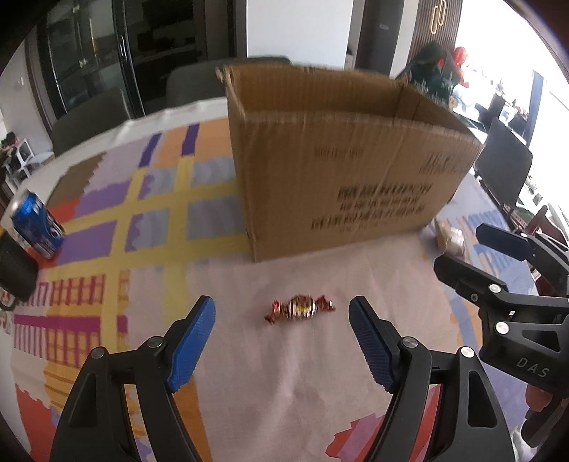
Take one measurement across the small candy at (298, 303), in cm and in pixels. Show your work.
Actual size: about 2.1 cm
Opposite edges: (297, 295), (300, 319)
Apparent size = sqrt((300 - 297)^2 + (319 - 295)^2) = 24 px
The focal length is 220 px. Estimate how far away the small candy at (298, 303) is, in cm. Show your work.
Distance = focal length * actual size / apparent size = 220 * 2.1 / 24 = 19.2 cm
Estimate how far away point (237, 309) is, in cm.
19.3
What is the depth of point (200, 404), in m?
0.140
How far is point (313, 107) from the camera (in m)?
0.226
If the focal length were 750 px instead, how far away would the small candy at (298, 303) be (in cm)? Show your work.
Distance = focal length * actual size / apparent size = 750 * 2.1 / 24 = 65.6 cm
